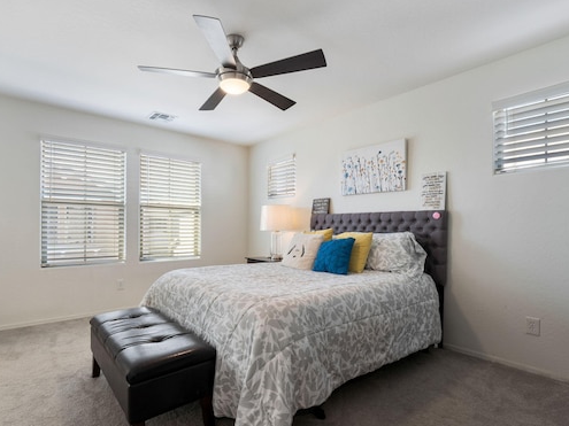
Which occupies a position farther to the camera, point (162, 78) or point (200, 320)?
point (162, 78)

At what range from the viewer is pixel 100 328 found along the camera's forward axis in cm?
195

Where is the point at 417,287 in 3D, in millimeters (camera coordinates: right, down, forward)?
(1063, 608, 2676)

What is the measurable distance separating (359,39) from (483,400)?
2.60m

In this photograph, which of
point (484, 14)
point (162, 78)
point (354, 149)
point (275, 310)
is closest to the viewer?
point (275, 310)

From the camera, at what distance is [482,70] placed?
9.57ft

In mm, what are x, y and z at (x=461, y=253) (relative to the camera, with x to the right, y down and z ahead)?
(1560, 363, 2991)

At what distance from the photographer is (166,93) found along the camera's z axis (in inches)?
127

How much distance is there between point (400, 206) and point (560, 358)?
1.67 m

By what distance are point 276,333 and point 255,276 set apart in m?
0.98

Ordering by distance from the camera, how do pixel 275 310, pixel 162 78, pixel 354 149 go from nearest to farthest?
1. pixel 275 310
2. pixel 162 78
3. pixel 354 149

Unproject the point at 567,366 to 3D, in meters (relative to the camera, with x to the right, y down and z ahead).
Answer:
(2.03, 1.12, 2.47)

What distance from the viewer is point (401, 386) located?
230 centimetres

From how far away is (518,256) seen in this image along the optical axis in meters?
2.70

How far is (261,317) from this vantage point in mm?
1638

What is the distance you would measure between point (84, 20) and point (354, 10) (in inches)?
69.7

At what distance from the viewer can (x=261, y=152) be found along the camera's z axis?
515 centimetres

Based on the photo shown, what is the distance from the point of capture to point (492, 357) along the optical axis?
2.80 m

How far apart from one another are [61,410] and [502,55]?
406cm

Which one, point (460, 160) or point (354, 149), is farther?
point (354, 149)

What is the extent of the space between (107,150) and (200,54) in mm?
2161

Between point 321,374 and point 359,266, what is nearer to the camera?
point 321,374

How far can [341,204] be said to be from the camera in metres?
3.94
